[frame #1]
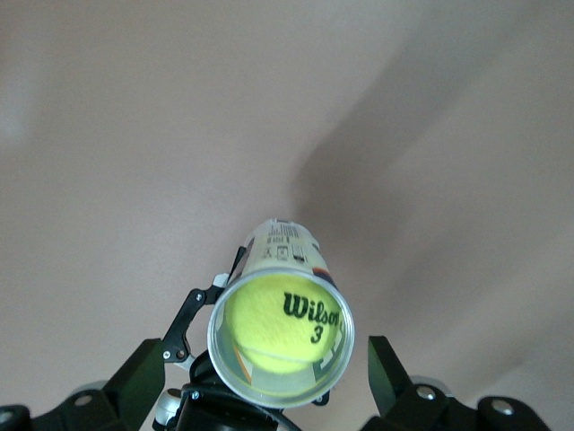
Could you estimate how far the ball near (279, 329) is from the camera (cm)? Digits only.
19.6
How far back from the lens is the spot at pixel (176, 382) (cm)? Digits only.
54.0
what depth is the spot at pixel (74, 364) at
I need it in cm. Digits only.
61.3
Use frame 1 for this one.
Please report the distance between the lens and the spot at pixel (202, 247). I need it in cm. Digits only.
48.2
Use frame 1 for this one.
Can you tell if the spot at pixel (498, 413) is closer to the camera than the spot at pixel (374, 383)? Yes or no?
yes
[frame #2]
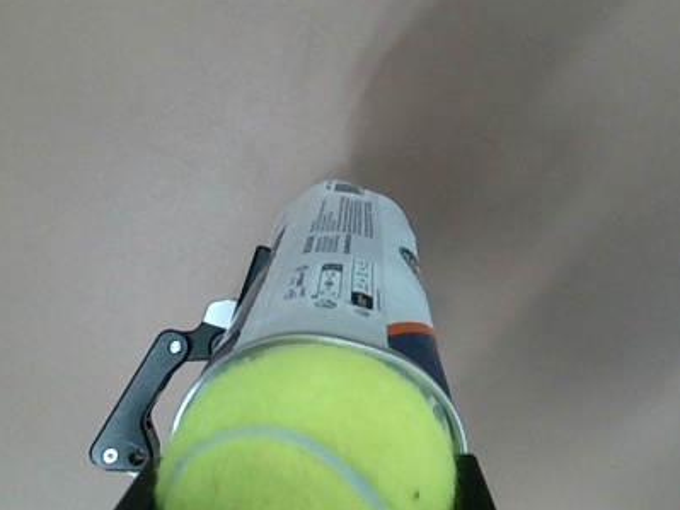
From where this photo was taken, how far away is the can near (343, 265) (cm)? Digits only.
19.8
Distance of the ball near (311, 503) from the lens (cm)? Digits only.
12.5
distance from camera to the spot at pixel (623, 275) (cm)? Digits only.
41.7
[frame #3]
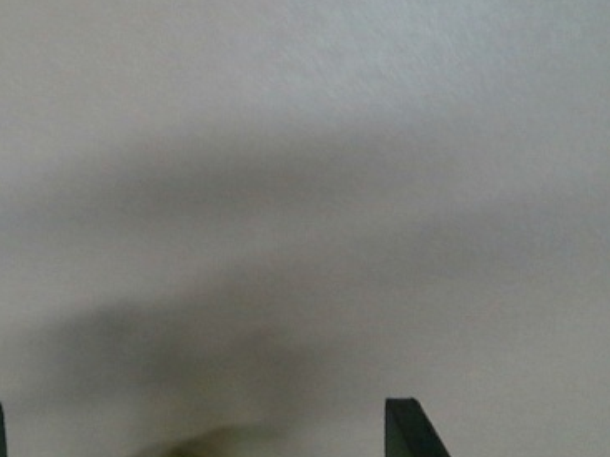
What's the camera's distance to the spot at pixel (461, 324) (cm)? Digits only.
26.0
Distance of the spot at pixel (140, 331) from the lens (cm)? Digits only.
26.3
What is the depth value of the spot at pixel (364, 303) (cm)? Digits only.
25.9
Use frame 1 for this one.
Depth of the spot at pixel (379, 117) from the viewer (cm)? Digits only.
38.7
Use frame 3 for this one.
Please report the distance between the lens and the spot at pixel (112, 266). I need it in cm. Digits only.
25.7
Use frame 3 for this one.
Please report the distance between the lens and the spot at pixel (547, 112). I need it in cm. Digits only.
24.3
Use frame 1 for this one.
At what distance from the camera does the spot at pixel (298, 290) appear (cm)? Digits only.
19.5
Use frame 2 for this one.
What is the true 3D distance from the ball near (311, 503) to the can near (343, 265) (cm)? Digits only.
8.5
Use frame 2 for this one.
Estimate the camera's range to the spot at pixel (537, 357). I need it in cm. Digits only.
46.5
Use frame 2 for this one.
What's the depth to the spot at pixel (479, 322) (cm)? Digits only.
45.7
